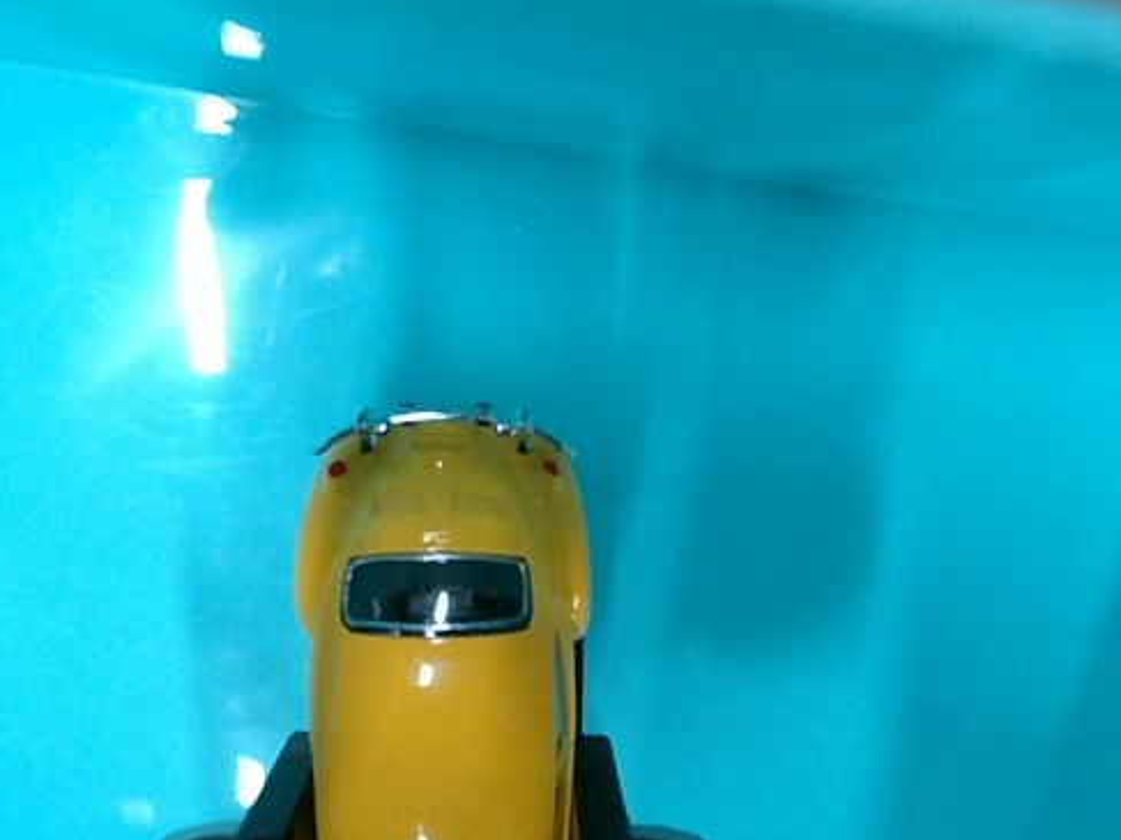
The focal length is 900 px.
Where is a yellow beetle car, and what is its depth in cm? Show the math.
Pixel: (443, 551)
Opposite edges: (311, 698), (576, 698)
Apparent size = 576 - 311 = 265 px
True size ≈ 3.9 cm
Distance = focal length * true size / apparent size = 900 * 3.9 / 265 = 13.2 cm
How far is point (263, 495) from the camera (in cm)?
17.4
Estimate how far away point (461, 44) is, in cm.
13.8
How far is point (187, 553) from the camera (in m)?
0.176
